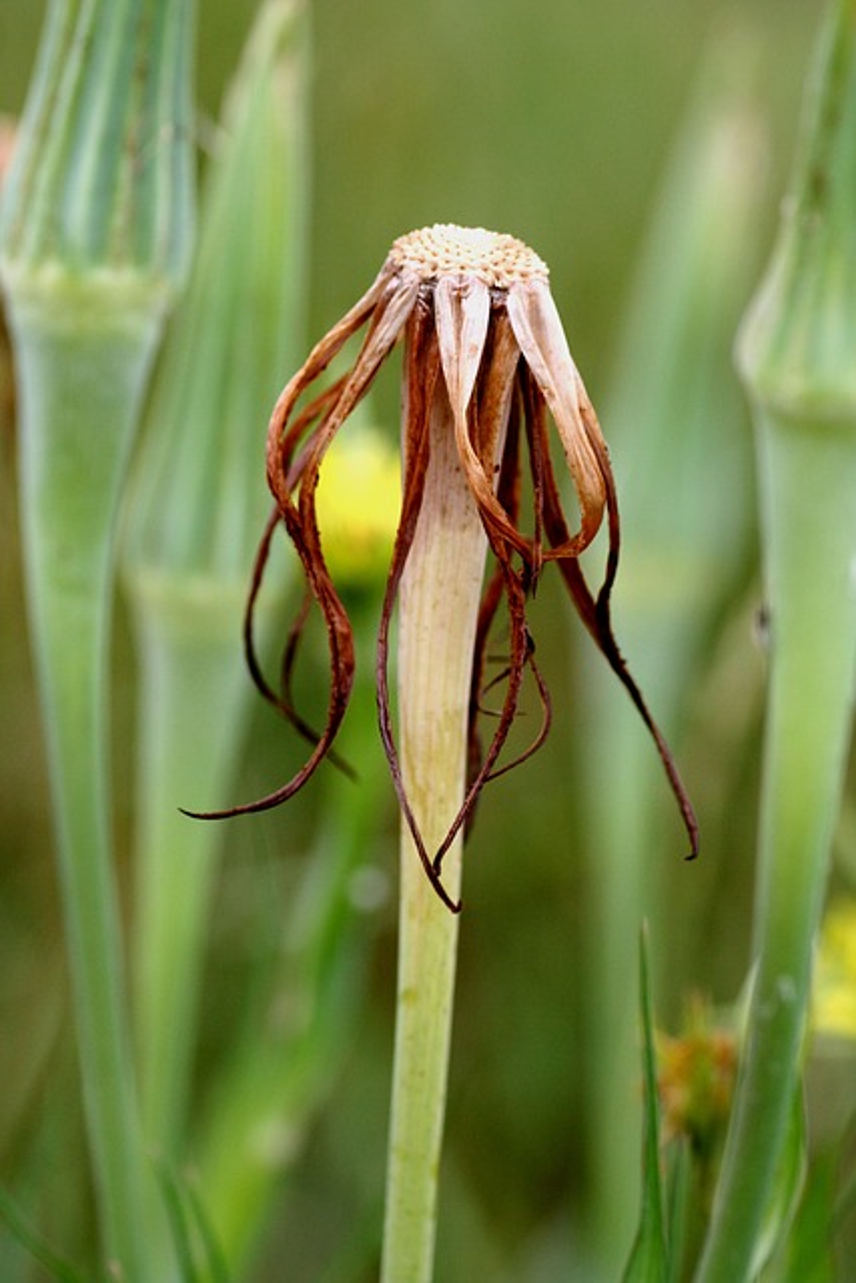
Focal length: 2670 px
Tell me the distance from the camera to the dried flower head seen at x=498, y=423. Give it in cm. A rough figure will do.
20 cm
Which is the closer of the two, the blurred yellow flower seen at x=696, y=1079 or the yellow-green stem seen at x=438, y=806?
the yellow-green stem
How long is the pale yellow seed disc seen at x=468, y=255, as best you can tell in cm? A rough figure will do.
1 cm
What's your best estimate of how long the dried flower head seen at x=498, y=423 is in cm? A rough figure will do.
5 cm
